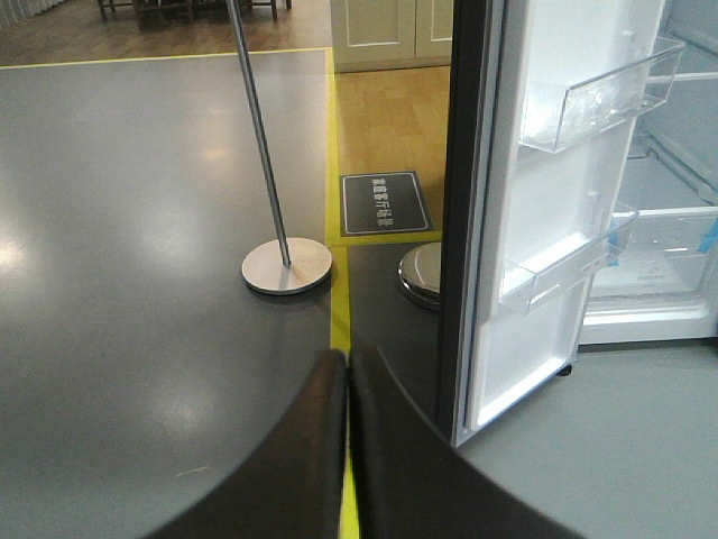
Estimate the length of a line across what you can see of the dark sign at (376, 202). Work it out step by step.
True size ≈ 29.5 cm
Edge pixels: (342, 205), (423, 200)
Size in the image = √((423 - 342)² + (205 - 200)²) = 81 px
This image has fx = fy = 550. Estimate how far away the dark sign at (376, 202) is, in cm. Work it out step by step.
Depth = focal length × true size / size in the image = 550 × 29.5 / 81 = 200.3 cm
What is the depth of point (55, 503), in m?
1.096
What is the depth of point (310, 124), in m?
2.703
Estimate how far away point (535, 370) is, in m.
1.156
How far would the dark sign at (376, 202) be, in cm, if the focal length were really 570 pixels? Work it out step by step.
Depth = focal length × true size / size in the image = 570 × 29.5 / 81 = 207.6 cm
